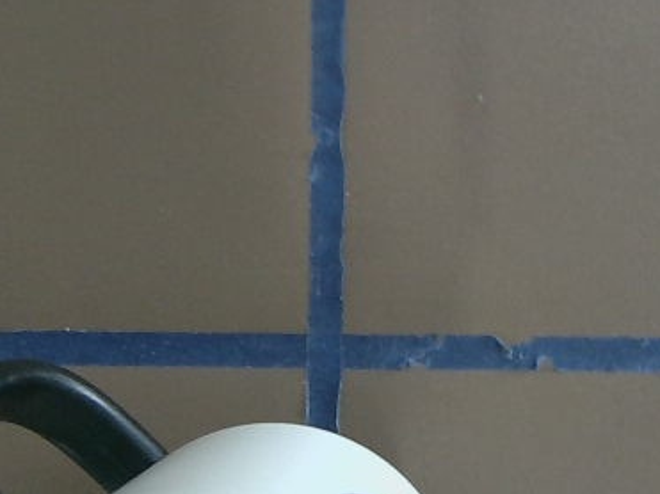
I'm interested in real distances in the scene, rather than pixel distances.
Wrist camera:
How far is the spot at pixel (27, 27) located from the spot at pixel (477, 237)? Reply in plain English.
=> The segment joining the spot at pixel (27, 27) and the spot at pixel (477, 237) has a length of 5.6 inches.
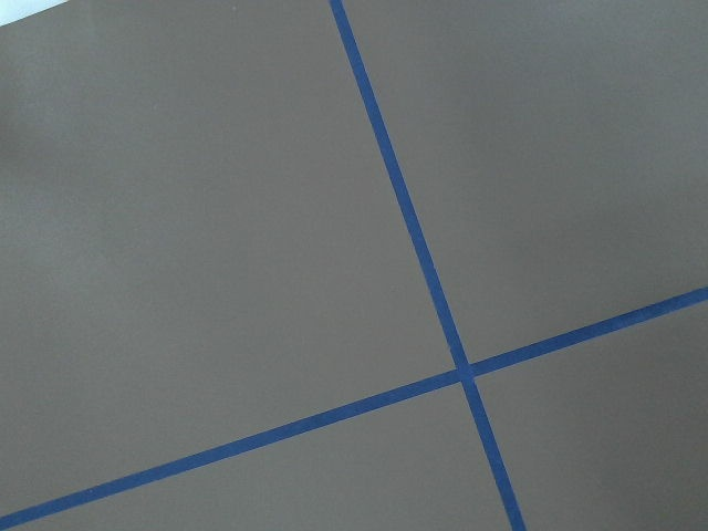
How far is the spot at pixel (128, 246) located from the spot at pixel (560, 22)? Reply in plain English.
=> The segment joining the spot at pixel (128, 246) and the spot at pixel (560, 22) has a length of 15.3 inches.
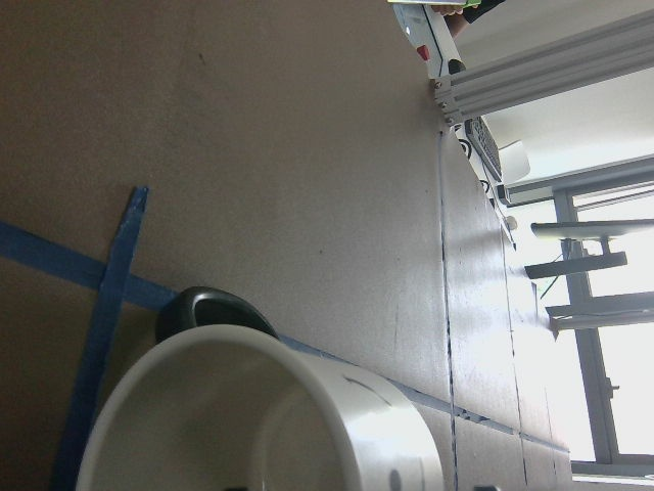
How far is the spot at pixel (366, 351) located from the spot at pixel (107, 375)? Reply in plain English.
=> The segment joining the spot at pixel (366, 351) and the spot at pixel (107, 375) has a length of 8.0 inches.
